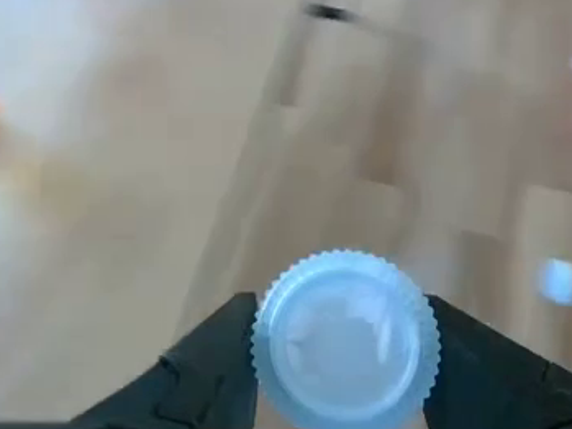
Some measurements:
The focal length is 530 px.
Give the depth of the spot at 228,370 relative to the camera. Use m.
~0.071 metres.

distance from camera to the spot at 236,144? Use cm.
~21.5 centimetres.

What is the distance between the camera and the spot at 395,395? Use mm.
~82 millimetres.

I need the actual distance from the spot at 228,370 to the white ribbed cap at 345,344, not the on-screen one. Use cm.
~2.1 centimetres.

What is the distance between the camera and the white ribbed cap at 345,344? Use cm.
~8.4 centimetres.

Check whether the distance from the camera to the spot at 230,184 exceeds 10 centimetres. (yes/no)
Yes.

